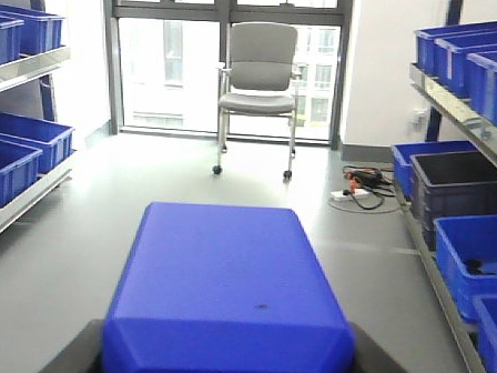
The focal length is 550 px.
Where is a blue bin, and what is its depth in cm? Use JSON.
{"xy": [227, 335], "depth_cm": 9.7}
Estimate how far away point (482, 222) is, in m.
1.848
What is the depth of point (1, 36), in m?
2.109
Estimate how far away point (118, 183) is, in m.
3.172
